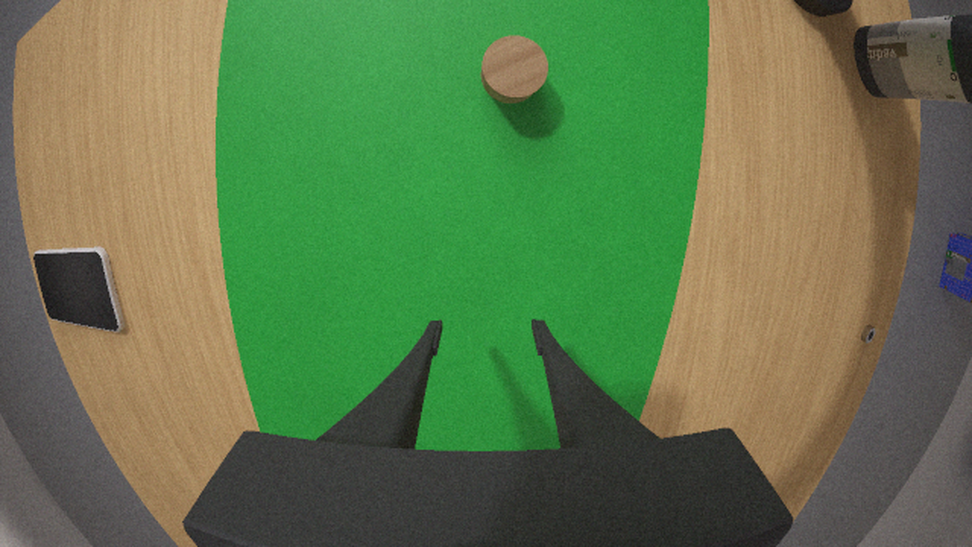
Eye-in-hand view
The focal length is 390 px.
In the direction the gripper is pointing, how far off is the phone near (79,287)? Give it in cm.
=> 3.5
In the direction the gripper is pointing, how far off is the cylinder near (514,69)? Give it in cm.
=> 3.0
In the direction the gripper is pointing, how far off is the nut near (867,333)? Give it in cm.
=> 6.0
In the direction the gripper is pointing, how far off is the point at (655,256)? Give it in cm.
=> 5.7
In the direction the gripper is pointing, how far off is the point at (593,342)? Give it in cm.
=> 5.5
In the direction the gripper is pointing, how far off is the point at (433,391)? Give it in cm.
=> 5.2
